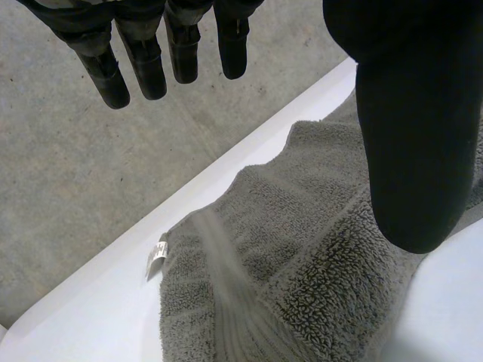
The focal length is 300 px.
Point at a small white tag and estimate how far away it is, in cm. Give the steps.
Location: (157, 256)
Opposite edges: (145, 278), (165, 241)
Size in pixels = √((165 − 145)² + (278 − 241)²) = 42 px
Physical size ≈ 5.5 cm
Depth = focal length × physical size / size in pixels = 300 × 5.5 / 42 = 39.3 cm
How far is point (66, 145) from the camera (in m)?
0.617
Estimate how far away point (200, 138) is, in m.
0.735
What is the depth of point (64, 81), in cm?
60.5
